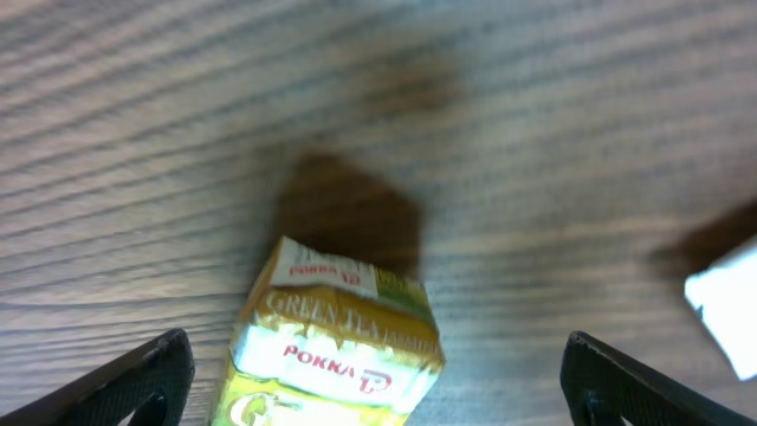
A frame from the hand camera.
From the end effector fingertips to the packet at [337, 359] it is 0.4 inches.
